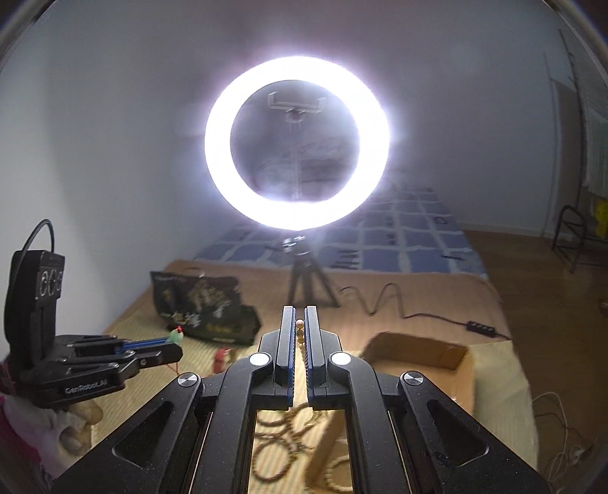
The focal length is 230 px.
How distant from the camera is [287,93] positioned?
0.254 m

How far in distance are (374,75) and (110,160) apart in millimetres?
1497

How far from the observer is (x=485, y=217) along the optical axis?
130.5 cm

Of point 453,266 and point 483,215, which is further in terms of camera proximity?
point 483,215

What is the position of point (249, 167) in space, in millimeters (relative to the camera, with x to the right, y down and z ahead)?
(-73, -125, 320)

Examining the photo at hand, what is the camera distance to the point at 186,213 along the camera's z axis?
79.3 centimetres

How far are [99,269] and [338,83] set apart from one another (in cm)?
69.1

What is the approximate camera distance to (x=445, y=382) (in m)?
0.274

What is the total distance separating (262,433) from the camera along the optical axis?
261mm

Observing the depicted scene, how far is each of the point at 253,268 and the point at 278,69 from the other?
0.544 metres

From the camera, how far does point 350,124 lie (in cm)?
27.2

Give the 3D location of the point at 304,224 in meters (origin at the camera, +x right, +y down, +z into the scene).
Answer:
(0.008, -0.043, 0.355)

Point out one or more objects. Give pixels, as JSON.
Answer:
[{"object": "light wooden bead necklace", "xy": [300, 331]}]

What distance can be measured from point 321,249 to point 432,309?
41.1 centimetres

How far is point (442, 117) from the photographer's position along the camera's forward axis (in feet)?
3.655

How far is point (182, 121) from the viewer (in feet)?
2.293

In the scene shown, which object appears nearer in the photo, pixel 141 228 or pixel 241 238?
pixel 141 228

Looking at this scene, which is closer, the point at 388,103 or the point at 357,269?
the point at 357,269
